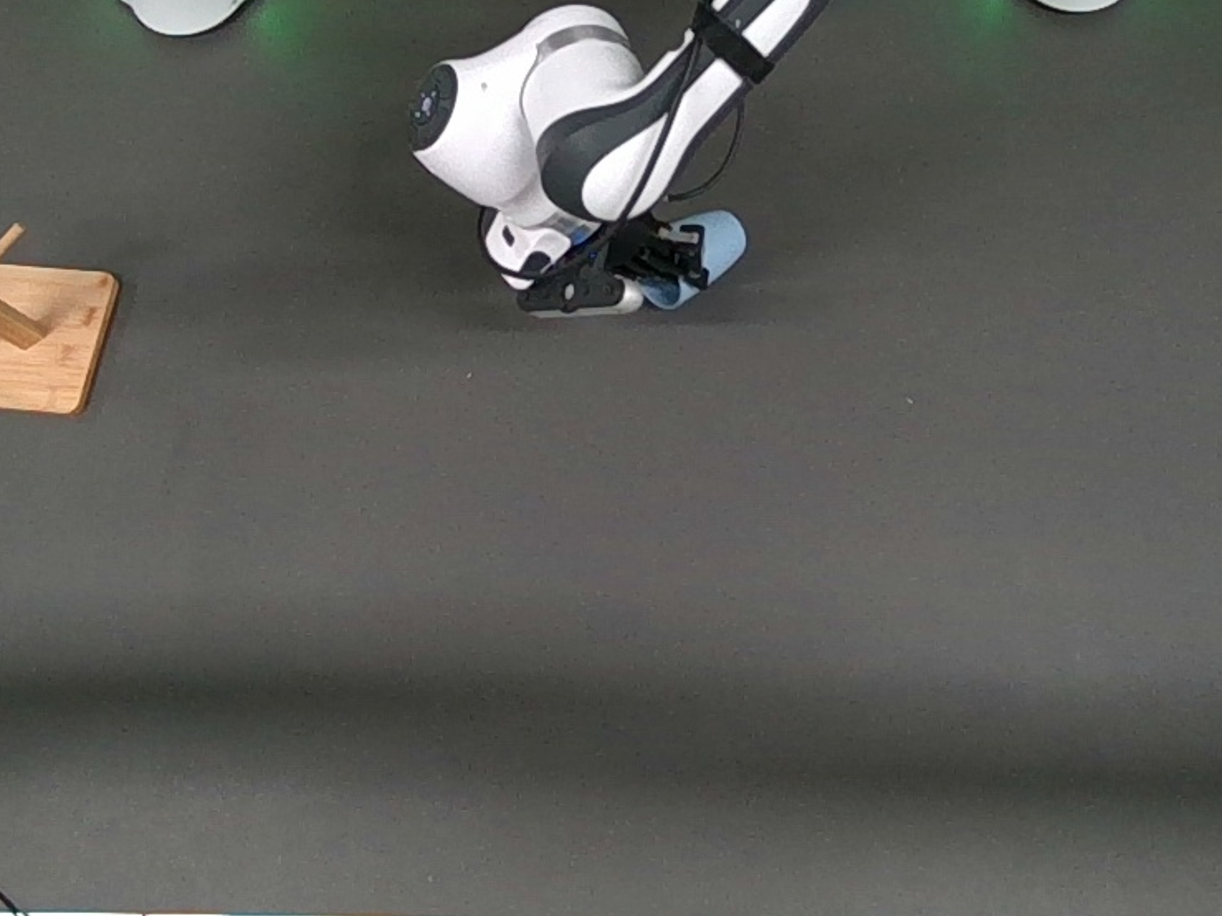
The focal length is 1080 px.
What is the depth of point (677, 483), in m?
1.058
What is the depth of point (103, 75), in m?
1.256
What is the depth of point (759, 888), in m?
0.928
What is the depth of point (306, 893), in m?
0.945
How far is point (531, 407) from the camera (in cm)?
109.2
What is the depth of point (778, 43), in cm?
72.0
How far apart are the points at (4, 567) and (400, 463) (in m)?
0.396
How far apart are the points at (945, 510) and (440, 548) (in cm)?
48.8
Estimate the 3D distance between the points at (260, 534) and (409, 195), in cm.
39.0
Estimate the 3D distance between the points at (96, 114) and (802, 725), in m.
1.007
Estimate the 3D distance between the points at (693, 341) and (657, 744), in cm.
39.1
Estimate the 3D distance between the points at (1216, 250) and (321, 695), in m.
0.998
